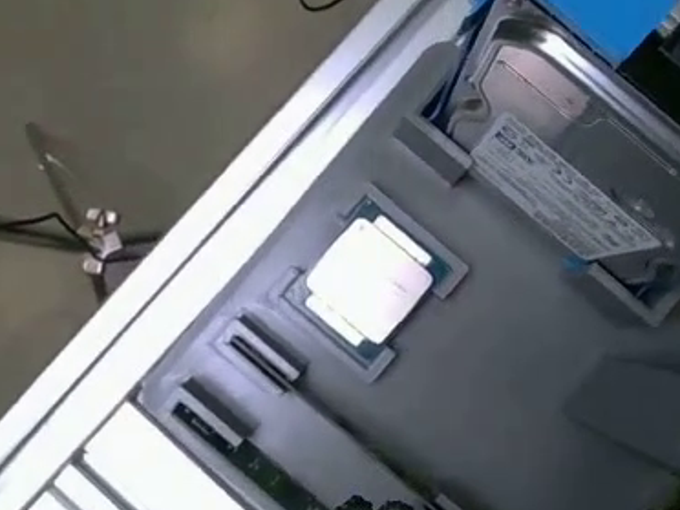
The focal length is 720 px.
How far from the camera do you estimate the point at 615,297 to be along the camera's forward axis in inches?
10.74

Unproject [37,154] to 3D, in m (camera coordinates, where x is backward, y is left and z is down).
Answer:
(-1.199, 0.503, -0.166)

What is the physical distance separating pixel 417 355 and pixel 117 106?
1025mm

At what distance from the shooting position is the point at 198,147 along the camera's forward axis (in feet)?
3.930

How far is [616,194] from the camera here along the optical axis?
20.8 centimetres

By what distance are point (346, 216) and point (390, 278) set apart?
0.032 metres

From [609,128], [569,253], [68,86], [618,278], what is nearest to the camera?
[609,128]

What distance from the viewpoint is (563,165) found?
0.218 metres

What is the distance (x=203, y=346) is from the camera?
309 millimetres

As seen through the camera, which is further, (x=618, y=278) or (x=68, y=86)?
(x=68, y=86)

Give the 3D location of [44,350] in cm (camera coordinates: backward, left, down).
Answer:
(-117.2, 49.2, 15.8)

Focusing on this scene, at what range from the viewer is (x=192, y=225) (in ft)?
1.052

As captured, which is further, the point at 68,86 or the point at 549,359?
the point at 68,86

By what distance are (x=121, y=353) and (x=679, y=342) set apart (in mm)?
242

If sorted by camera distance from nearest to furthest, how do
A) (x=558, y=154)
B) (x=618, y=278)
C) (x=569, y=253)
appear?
1. (x=558, y=154)
2. (x=618, y=278)
3. (x=569, y=253)

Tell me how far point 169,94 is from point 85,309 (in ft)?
1.255

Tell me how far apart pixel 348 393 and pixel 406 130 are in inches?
4.40

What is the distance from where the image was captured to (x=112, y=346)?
0.320 meters

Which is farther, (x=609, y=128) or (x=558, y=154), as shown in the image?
(x=558, y=154)

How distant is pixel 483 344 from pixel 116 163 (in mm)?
1006

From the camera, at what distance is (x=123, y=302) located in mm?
318

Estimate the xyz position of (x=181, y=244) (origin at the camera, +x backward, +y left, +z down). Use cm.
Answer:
(-32.0, 7.0, -0.5)

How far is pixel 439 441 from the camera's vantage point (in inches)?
11.96
